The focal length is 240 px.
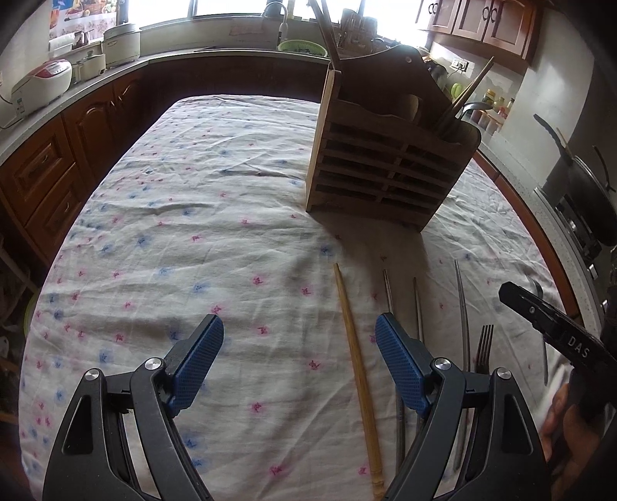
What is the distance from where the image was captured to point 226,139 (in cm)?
30.7

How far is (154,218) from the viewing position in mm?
201

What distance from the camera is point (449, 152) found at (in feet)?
0.559

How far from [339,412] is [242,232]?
16.4 cm

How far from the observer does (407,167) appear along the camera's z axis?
0.191m

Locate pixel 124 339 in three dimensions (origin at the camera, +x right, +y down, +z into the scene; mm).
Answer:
(-125, 63, 131)

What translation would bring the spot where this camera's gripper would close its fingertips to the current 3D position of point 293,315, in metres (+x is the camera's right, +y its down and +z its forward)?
(-0.002, 0.011, 0.037)

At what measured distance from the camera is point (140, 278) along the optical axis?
0.531 feet

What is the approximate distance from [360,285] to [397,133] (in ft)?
0.430

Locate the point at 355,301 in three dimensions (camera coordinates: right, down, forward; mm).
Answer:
(46, 39, 183)

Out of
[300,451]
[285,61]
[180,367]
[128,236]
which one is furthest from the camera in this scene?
[285,61]

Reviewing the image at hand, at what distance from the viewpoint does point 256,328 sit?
0.158 meters

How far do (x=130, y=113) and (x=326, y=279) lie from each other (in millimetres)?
1367

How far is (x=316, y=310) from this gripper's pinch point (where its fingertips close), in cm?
4.7

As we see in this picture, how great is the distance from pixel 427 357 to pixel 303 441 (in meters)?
0.098

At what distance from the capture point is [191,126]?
329 mm

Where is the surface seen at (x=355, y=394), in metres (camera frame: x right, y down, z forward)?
(0.040, 0.096, 0.138)

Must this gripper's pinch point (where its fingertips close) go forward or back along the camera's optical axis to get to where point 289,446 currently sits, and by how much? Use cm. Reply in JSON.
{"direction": "back", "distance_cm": 1.9}

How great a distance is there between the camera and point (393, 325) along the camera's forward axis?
0.327ft

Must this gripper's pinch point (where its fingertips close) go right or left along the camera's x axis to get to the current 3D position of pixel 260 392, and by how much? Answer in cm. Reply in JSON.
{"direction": "left", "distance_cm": 2.3}

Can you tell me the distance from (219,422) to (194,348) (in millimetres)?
74

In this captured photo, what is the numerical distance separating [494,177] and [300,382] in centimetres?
75.2

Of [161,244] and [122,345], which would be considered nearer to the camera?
[122,345]

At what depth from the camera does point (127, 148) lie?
952 mm

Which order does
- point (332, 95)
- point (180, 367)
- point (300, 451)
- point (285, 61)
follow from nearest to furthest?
point (180, 367) → point (300, 451) → point (332, 95) → point (285, 61)

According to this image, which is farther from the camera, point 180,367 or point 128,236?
point 128,236

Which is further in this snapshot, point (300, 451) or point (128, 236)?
point (128, 236)
